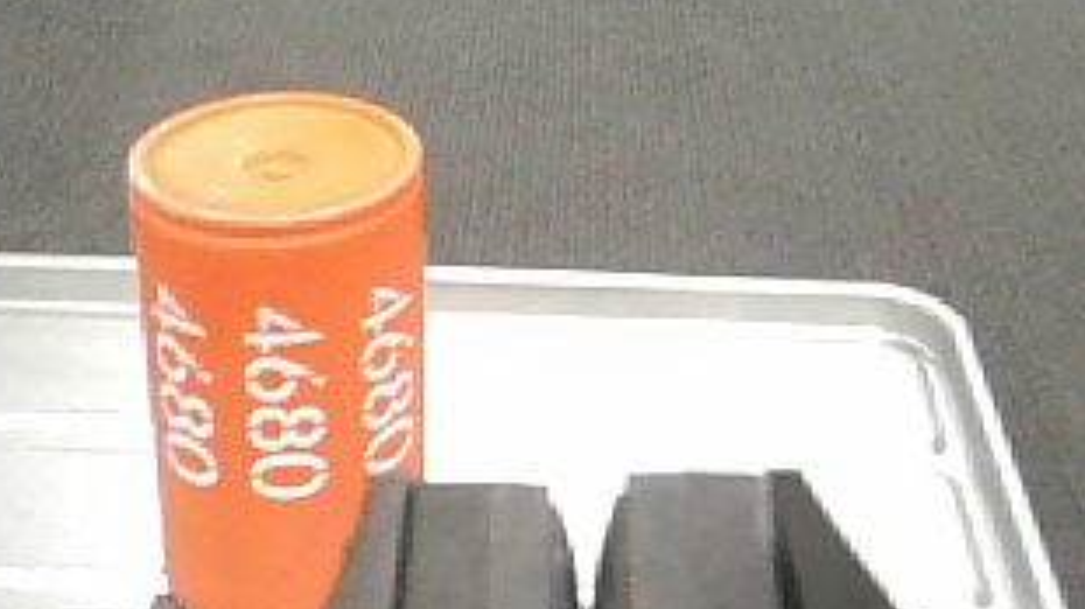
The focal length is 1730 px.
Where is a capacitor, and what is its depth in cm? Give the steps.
Pixel: (278, 362)
Edges: (151, 382), (423, 361)
Size in pixels = sqrt((423 - 151)^2 + (382 - 361)^2) = 273 px
Real size ≈ 4.4 cm
Distance from the camera = focal length * real size / size in pixels = 1730 * 4.4 / 273 = 27.9 cm
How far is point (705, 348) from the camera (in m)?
0.380
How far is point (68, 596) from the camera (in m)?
0.302
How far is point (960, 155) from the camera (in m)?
0.466
